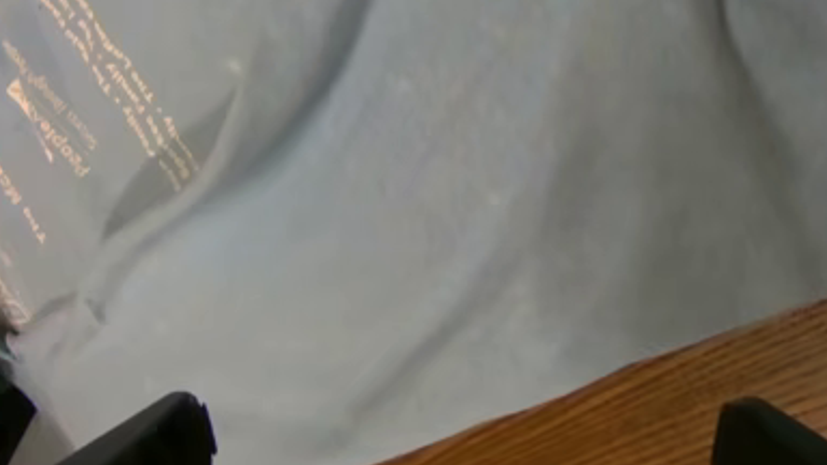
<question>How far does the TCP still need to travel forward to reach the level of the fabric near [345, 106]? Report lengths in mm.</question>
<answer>121 mm</answer>
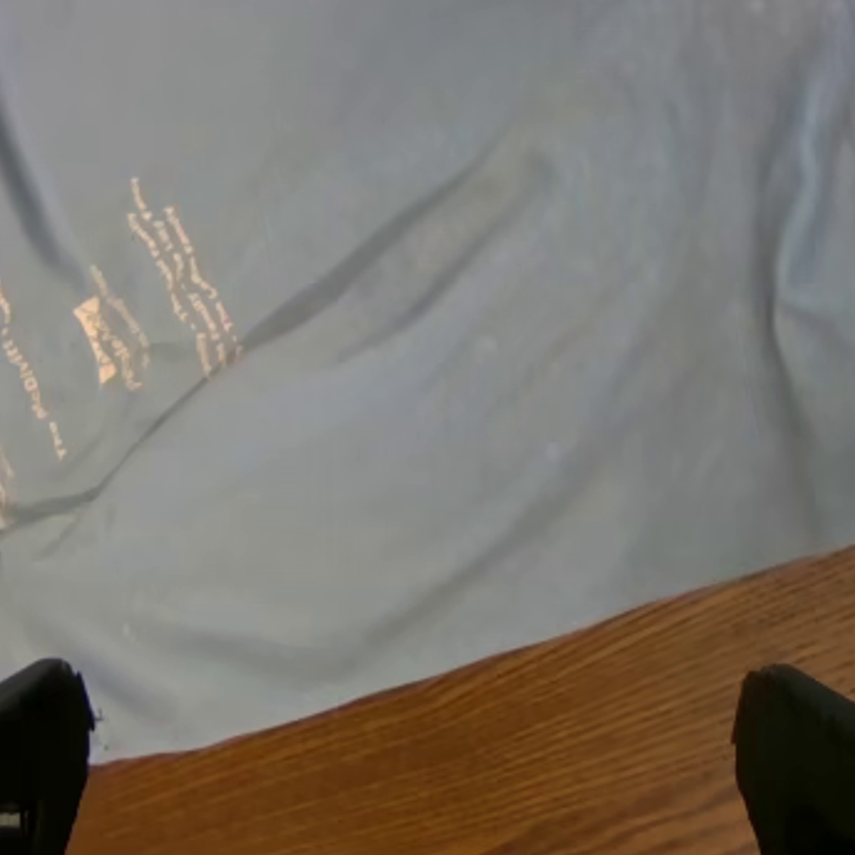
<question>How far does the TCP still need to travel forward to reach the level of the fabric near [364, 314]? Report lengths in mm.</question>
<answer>195 mm</answer>
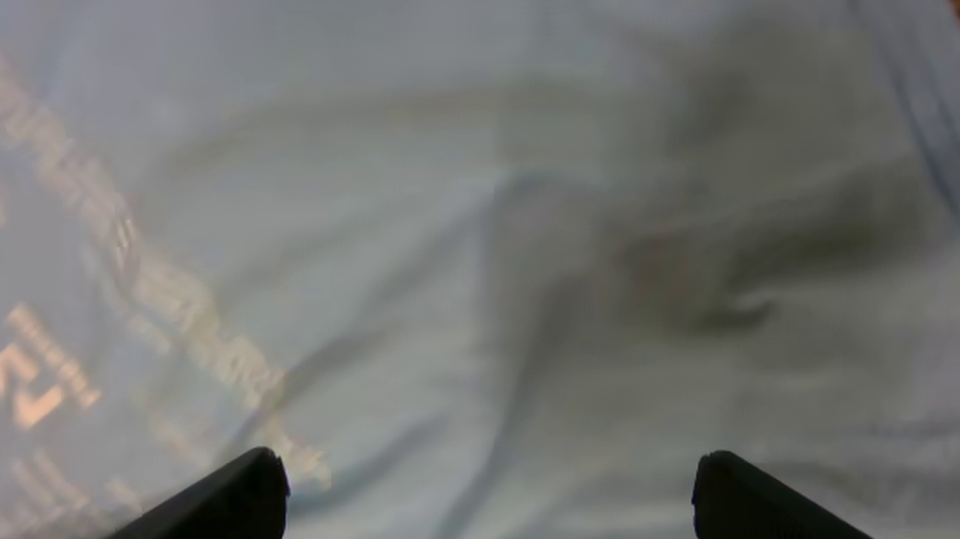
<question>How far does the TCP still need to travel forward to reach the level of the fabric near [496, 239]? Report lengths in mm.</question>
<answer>97 mm</answer>
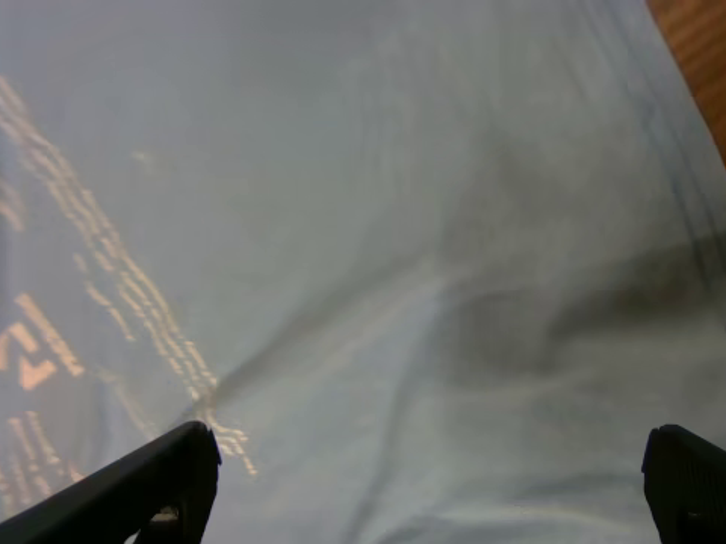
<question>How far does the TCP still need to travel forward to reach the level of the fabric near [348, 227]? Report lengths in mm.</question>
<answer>120 mm</answer>
